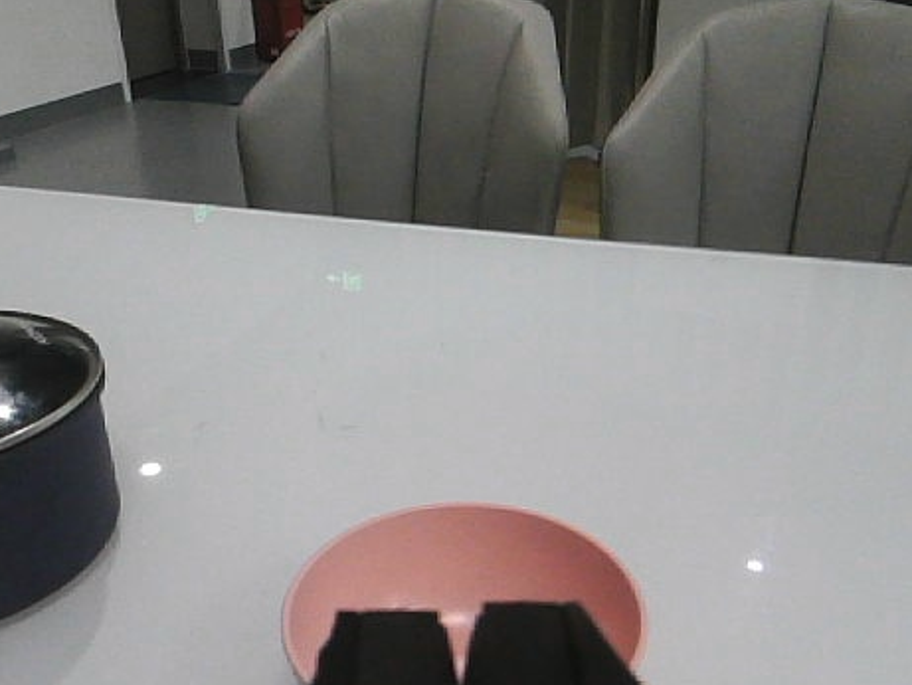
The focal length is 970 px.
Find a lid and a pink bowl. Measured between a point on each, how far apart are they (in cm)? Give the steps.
Lid: at (0, 377), depth ≈ 45.9 cm
Pink bowl: at (446, 557), depth ≈ 42.7 cm
Gap in the image plane ≈ 22.3 cm
Depth gap = 45.9 - 42.7 = 3.2 cm
Distance = sqrt(gap in the image plane^2 + depth gap^2) = sqrt(22.3^2 + 3.2^2) = 22.5 cm
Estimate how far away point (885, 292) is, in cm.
79.0
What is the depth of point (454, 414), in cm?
61.8
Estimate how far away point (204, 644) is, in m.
0.432
